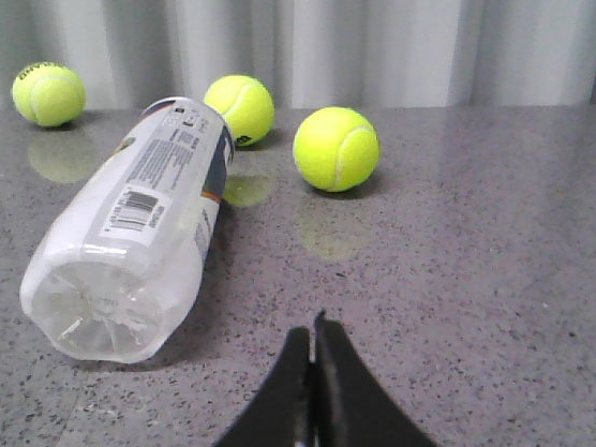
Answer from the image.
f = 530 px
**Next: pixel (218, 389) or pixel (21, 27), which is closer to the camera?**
Pixel (218, 389)

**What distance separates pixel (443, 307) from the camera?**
0.292 m

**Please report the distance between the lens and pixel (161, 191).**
0.269 m

